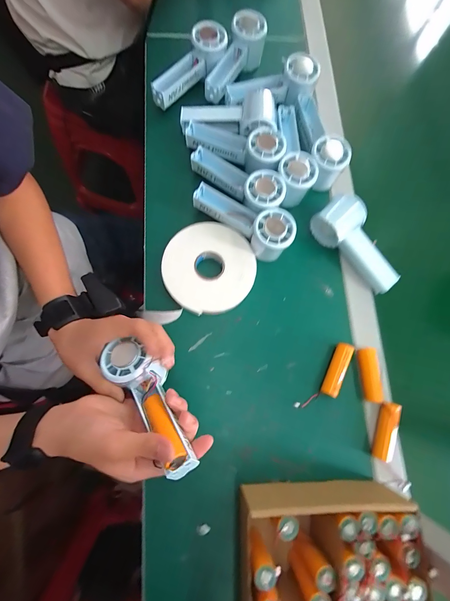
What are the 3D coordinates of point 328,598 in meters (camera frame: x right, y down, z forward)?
(0.100, 0.290, 0.274)

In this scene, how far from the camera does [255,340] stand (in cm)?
40.0

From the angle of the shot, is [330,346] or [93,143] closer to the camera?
[330,346]

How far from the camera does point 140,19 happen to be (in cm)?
54.8

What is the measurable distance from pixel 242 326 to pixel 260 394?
3.78 inches

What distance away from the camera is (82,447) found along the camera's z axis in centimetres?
24.7

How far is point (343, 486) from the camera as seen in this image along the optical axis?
34.3 centimetres

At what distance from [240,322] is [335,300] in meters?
0.145

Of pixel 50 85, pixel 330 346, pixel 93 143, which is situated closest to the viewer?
pixel 330 346

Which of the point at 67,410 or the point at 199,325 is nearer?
the point at 67,410

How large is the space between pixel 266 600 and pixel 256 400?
0.615 feet

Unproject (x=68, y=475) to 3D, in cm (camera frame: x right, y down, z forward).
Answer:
(-50.1, 55.8, 89.8)

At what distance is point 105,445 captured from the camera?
0.242 metres

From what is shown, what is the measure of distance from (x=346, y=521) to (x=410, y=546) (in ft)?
0.231

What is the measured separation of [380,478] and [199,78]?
65.4cm

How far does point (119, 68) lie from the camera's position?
24.23 inches

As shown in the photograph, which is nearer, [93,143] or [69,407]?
[69,407]

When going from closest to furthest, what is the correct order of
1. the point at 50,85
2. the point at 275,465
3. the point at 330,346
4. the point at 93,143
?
the point at 275,465 → the point at 330,346 → the point at 50,85 → the point at 93,143

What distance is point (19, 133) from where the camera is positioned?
32.9cm

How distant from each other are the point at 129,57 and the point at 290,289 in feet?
2.012

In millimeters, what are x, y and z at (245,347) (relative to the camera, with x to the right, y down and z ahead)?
(29, 67, 397)

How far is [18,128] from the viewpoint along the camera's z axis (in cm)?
32.7

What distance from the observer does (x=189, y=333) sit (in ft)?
1.293
